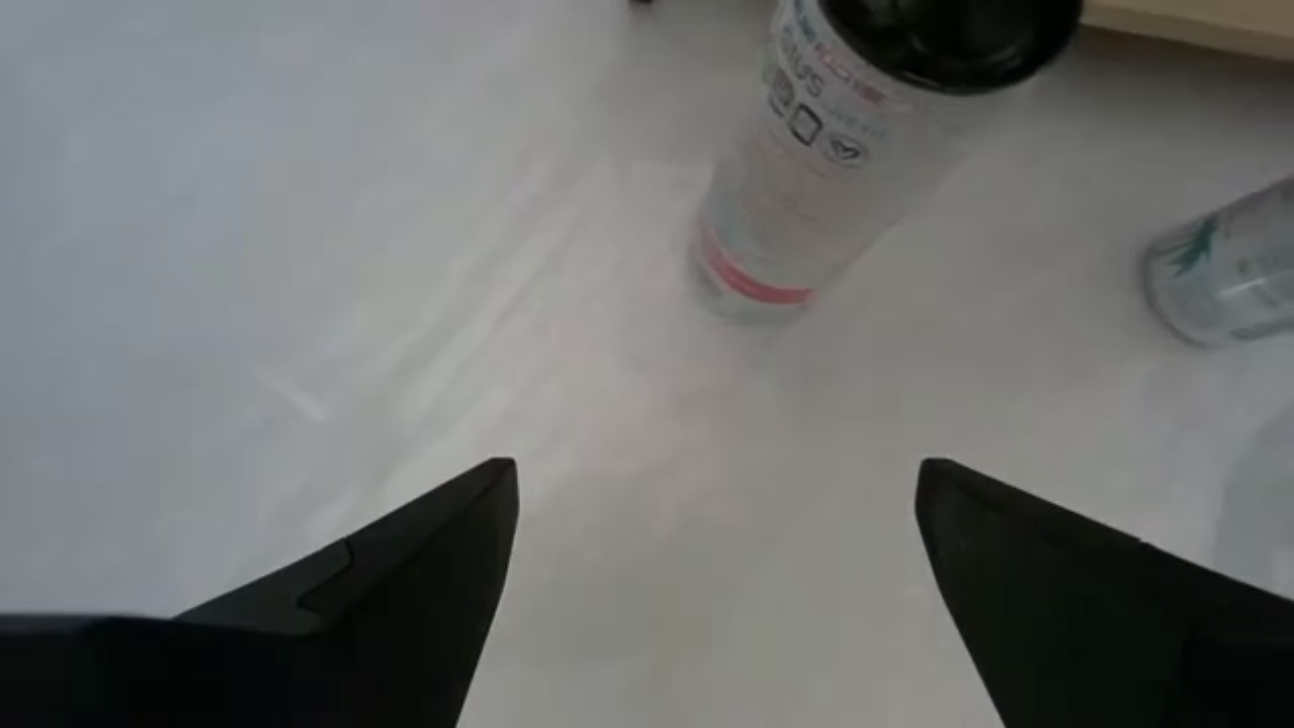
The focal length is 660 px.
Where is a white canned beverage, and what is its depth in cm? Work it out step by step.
Pixel: (1220, 263)
Opposite edges: (1219, 211), (1219, 344)
Apparent size = 344 - 211 = 133 px
Real size ≈ 5.5 cm
Depth = focal length × real size / apparent size = 660 × 5.5 / 133 = 27.3 cm
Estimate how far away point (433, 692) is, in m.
0.08
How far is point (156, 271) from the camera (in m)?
0.25
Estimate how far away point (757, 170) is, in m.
0.17
